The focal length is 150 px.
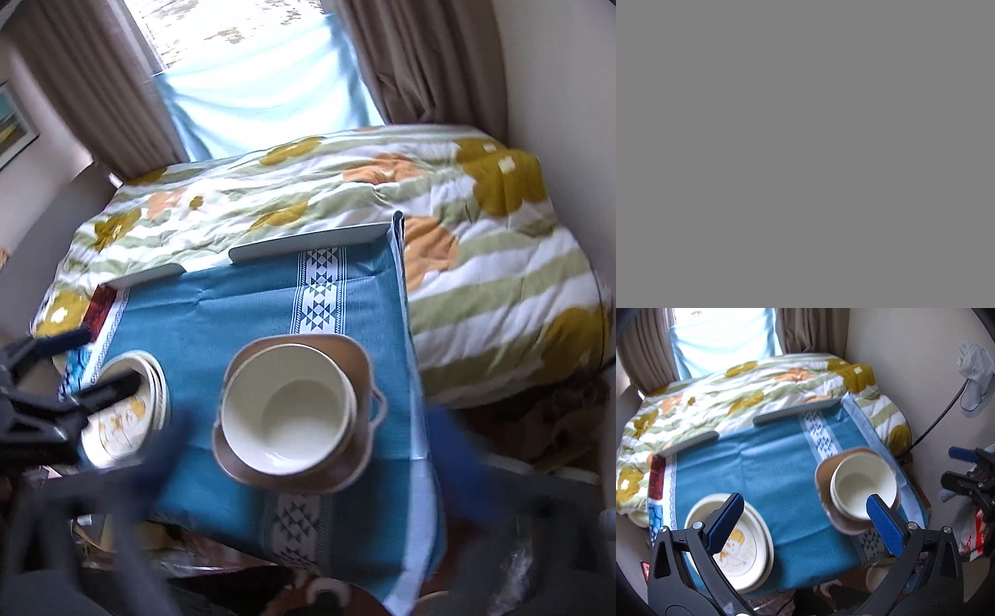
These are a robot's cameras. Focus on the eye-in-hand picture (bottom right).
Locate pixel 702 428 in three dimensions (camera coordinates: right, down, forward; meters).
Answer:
(-0.567, -0.146, 0.639)

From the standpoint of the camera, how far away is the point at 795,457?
13.14 inches

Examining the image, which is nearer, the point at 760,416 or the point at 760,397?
the point at 760,416

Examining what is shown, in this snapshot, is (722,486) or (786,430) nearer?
(722,486)

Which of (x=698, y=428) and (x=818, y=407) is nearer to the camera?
(x=818, y=407)

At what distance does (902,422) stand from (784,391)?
0.673 m

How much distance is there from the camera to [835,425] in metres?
0.398

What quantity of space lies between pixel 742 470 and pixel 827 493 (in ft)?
0.645

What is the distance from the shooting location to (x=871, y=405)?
742mm

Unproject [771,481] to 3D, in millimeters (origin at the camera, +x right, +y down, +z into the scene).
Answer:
(-74, 56, 300)

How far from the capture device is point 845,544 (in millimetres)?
228

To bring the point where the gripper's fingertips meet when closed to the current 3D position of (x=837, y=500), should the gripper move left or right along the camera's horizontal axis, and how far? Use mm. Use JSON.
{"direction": "right", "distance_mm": 49}

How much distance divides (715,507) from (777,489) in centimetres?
14.1

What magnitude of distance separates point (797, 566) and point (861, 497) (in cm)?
17.4

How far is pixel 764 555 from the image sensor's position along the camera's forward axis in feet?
0.646

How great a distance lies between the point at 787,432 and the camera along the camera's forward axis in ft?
1.228

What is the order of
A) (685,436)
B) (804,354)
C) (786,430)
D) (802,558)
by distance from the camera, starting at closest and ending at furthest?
(802,558)
(786,430)
(685,436)
(804,354)

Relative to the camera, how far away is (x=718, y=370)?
1.001m

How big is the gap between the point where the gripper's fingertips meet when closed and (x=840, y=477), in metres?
0.132

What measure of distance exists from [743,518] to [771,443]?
192 mm

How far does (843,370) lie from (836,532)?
0.959 meters

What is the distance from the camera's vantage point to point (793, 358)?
3.196ft

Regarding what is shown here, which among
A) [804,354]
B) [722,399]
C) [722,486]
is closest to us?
[722,486]

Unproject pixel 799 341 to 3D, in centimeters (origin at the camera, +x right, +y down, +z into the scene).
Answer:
(-5.2, -99.4, 97.2)

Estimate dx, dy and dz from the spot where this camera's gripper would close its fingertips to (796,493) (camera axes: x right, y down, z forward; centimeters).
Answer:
(-1.9, 4.3, 15.5)

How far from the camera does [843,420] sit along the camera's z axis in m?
0.404

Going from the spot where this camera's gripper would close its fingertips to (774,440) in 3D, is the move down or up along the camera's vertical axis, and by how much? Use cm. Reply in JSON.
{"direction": "up", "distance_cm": 7.2}
